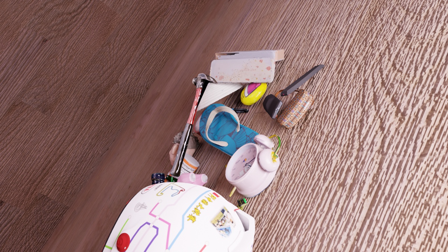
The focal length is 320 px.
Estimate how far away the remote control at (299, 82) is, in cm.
75.6
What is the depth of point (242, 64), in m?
0.938
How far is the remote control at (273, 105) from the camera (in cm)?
80.3
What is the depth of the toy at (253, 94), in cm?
95.5
